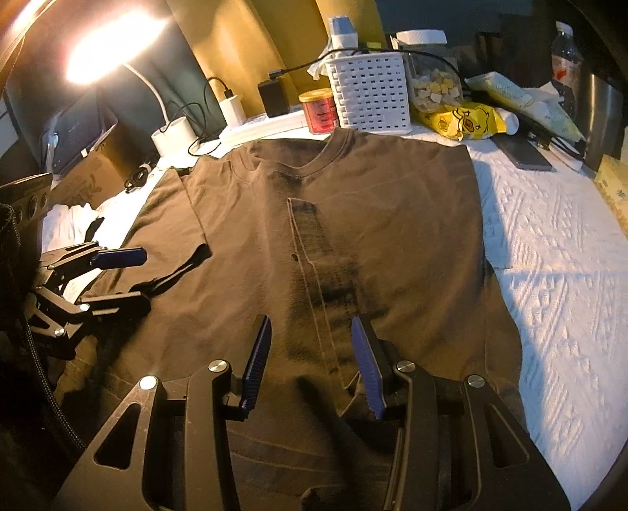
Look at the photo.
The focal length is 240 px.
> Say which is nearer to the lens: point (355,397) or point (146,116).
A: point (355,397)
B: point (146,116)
A
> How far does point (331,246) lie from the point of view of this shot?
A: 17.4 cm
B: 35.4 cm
A
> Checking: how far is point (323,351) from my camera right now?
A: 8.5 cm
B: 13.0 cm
B
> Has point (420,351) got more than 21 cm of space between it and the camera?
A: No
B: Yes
A
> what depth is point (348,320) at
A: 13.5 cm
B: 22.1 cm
A
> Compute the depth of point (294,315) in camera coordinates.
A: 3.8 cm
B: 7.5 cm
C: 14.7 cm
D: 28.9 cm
C
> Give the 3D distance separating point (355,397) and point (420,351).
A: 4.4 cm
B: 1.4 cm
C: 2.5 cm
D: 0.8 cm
A
